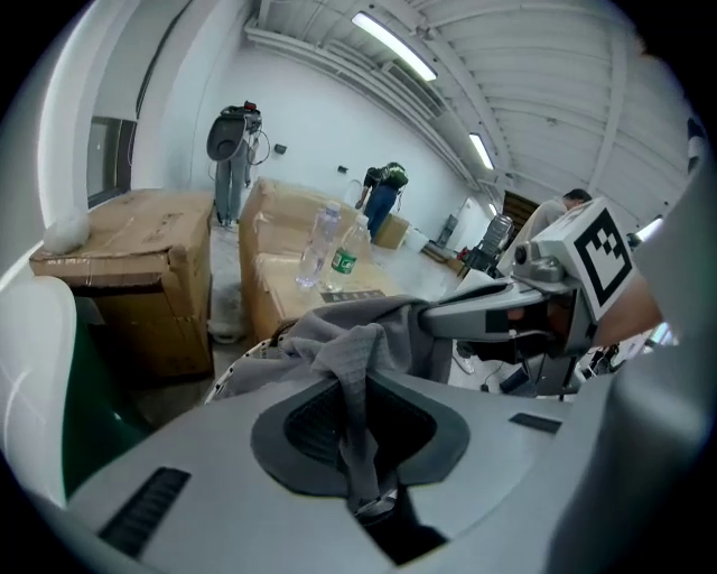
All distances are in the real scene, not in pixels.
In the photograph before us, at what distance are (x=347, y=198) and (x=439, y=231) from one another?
2.89 metres

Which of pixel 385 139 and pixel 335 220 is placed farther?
pixel 385 139

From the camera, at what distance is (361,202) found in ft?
7.48

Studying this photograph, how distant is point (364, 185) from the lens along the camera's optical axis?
2.17 metres

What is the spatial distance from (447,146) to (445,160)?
0.50m

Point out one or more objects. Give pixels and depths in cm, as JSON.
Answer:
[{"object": "cloth", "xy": [361, 336], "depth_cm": 9.9}]

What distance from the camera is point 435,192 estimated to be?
3362 mm

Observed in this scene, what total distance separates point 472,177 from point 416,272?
310.3cm

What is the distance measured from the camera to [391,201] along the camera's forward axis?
6.454ft

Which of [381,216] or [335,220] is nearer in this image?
[335,220]

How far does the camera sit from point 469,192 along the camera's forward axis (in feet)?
12.49

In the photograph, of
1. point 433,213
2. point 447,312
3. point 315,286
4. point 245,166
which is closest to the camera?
point 447,312

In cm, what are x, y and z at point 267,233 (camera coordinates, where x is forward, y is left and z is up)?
(52.4, 29.8, 18.7)

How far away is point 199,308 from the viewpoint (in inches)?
15.15

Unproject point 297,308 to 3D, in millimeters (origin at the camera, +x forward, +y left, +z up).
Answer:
(375, 131, -47)

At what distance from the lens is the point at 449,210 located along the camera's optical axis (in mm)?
3886

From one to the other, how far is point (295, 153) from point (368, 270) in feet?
7.92

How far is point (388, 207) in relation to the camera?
203.8 centimetres
